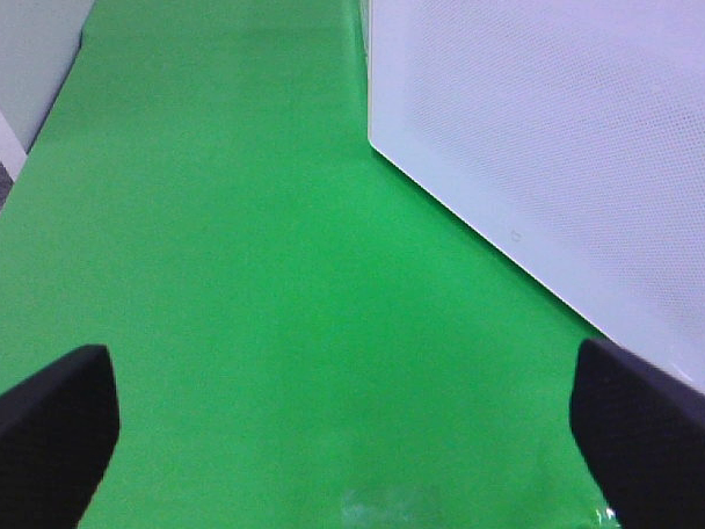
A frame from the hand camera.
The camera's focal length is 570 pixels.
Quick one: the spot at pixel (x=293, y=13) nearer the lens than the spot at pixel (x=484, y=205)? (Y/N) Answer: N
I want to know how far the spot at pixel (x=366, y=205) is from the camera. Answer: Looks like 0.514m.
For this image, determine the depth of the spot at pixel (x=43, y=89). Answer: Looks like 0.642m.
